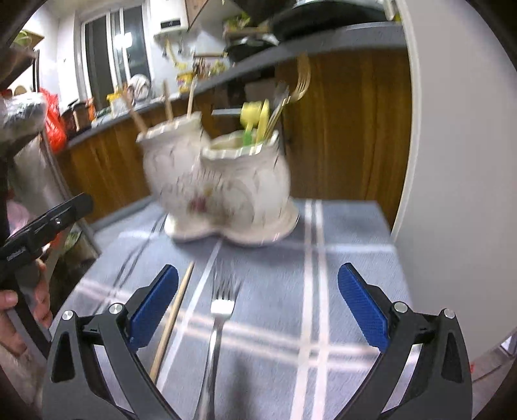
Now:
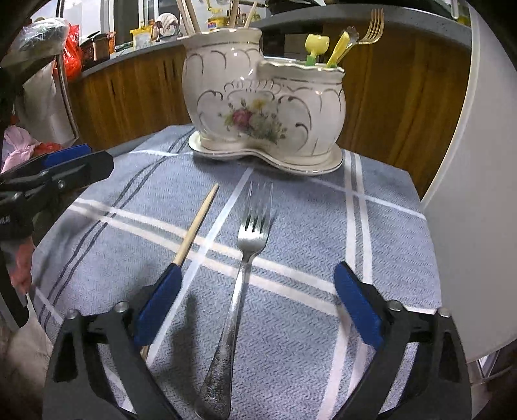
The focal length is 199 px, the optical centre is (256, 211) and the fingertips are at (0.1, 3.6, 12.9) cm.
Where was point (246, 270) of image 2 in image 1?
[218, 333]
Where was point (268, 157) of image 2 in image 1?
[229, 234]
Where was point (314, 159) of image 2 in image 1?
[269, 227]
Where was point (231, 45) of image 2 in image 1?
[177, 138]
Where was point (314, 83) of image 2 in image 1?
[249, 161]
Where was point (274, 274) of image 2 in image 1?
[241, 334]
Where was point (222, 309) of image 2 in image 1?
[202, 364]
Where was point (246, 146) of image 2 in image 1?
[211, 223]
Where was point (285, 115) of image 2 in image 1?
[230, 198]
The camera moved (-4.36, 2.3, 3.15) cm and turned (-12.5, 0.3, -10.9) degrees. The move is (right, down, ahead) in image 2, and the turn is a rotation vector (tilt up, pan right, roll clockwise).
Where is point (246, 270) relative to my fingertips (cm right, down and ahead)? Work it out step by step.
In image 1: (218, 333)
Lens distortion: too large to triangulate
Estimated depth ≈ 13.7 cm
Right of the camera ≈ -0.6 cm
Down from the camera ≈ 4.2 cm
From the fingertips = (right, down, depth) - fingertips = (-0.6, 4.2, 13.7) - (0.1, 3.6, 12.9) = (-0.7, 0.6, 0.8) cm
Would closing now pinch that exact spot? maybe
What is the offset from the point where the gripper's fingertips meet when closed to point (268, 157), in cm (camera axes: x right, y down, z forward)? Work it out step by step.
In image 1: (229, 234)
Lens distortion: small
Corrected for the turn = (229, 234) rotated by (12.5, -0.3, 10.9) degrees = (228, 185)
Disparity in x = 228 - 268 = -40 px
Pixels from centre = 228 - 256 = -28 px
Depth = (focal length · move right - pixels from centre · move ahead) / disparity = (199 · (-4.36) - (-28) · 3.15) / (-40) = (-867.64 - (-88.2)) / (-40) = -779.44 / (-40) = 19.5 cm
Right of the camera = (x - centre x) · depth / focal length = (268 - 256) · 19.5 / 199 = 1.2 cm
Down from the camera = (y - centre y) · depth / focal length = (157 - 211) · 19.5 / 199 = -5.3 cm
From the fingertips = (right, down, depth) - fingertips = (1.2, -5.3, 19.5) - (0.1, 3.6, 12.9) = (1.1, -8.9, 6.6) cm
Would closing now pinch that exact spot? no
